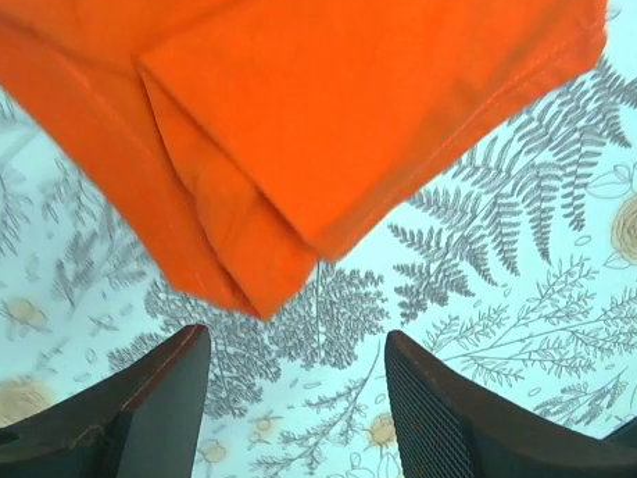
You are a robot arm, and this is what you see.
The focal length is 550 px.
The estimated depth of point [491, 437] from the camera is 7.4 cm.
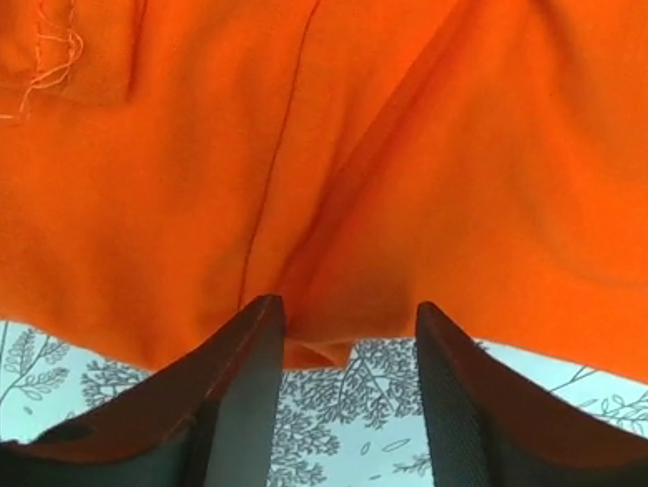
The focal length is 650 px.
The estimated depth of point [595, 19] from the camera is 12.8 cm.
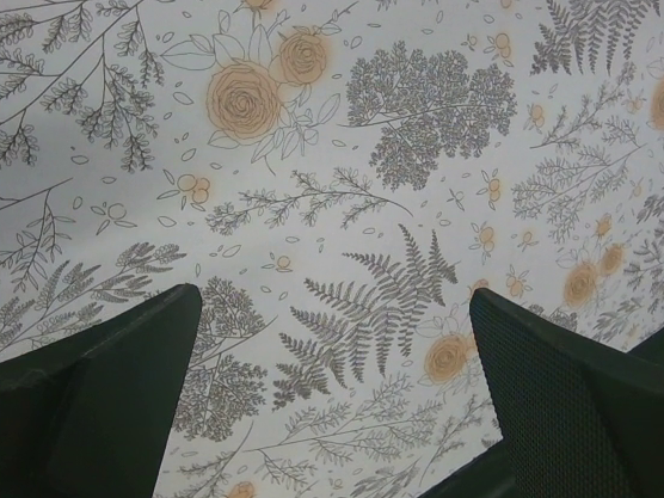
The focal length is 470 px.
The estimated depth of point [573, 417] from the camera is 8.4 cm.
